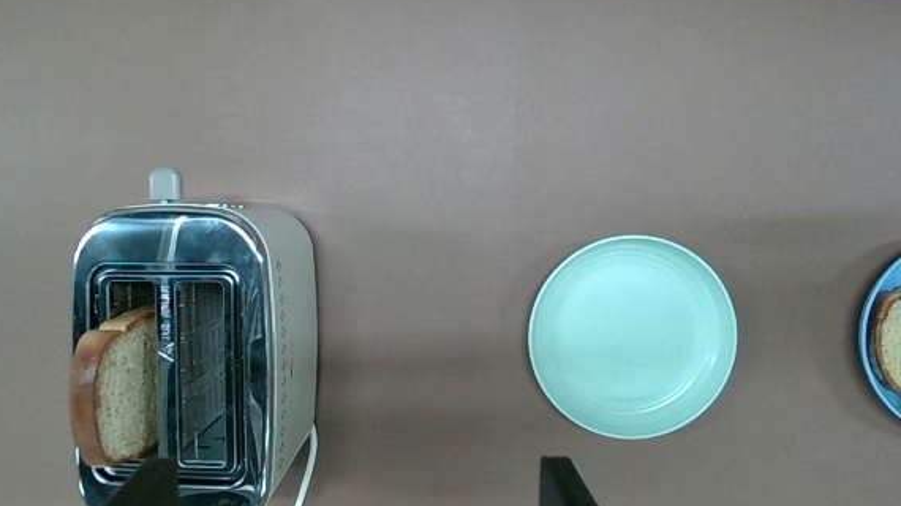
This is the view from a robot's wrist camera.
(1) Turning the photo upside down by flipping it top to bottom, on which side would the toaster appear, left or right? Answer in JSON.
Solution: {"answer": "left"}
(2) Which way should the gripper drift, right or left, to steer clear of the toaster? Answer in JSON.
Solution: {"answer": "right"}
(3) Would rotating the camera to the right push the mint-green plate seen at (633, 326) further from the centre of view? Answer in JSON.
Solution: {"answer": "no"}
